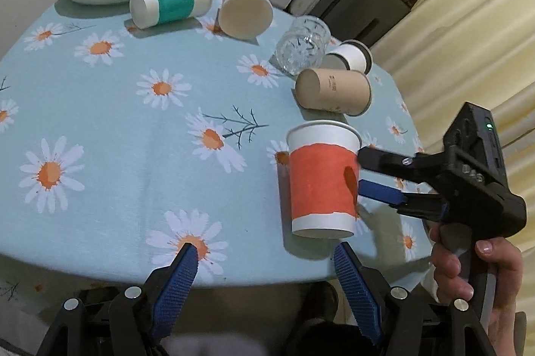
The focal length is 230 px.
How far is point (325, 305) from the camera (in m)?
0.609
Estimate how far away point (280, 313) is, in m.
0.596
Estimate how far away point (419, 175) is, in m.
0.140
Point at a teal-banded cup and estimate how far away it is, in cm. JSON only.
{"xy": [172, 2], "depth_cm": 19.2}
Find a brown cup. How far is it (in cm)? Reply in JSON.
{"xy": [336, 91], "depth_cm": 25.6}
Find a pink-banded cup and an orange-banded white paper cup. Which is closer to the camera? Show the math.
Pink-banded cup: at (246, 12), depth: about 24.7 cm
Orange-banded white paper cup: at (323, 180), depth: about 17.8 cm
Depths: 17.8 < 24.7
Closer: orange-banded white paper cup
